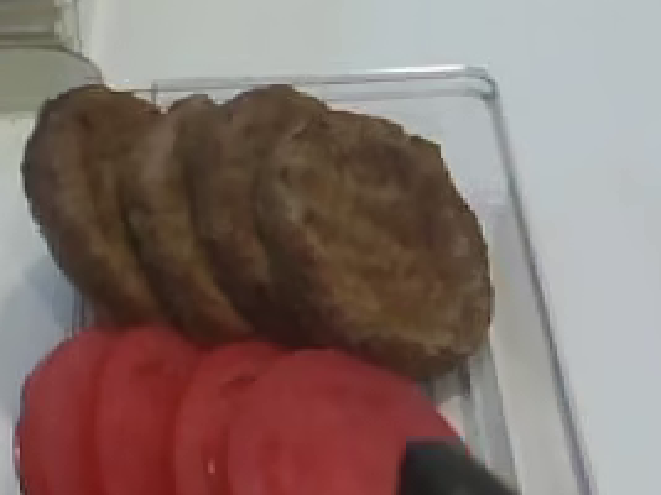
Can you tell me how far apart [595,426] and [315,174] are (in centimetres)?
11.4

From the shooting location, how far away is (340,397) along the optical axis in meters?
0.33

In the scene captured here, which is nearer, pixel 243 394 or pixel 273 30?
pixel 243 394

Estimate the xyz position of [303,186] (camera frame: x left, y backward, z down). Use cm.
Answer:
(0.8, -34.4, -1.7)

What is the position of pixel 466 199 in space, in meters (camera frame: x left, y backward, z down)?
(-0.043, -0.399, -0.015)

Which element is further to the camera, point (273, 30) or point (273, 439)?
point (273, 30)

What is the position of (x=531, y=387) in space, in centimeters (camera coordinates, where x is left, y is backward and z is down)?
(-6.0, -37.5, 4.2)

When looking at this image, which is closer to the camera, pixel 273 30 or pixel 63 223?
pixel 63 223

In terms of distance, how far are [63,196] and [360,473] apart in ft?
0.36

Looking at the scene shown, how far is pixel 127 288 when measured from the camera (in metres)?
0.33

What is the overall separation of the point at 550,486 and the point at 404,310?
0.211 ft

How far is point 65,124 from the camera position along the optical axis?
0.35 metres

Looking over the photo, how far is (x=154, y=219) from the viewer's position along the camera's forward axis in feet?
1.12

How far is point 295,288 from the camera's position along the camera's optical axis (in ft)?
1.10

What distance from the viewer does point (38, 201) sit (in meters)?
0.33

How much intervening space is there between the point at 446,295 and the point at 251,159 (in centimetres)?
7.3

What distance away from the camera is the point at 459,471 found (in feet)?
0.37

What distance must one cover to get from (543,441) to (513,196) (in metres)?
0.07

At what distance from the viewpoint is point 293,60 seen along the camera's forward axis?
1.590 ft

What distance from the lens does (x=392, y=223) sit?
0.37 metres

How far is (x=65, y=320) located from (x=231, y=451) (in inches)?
4.30
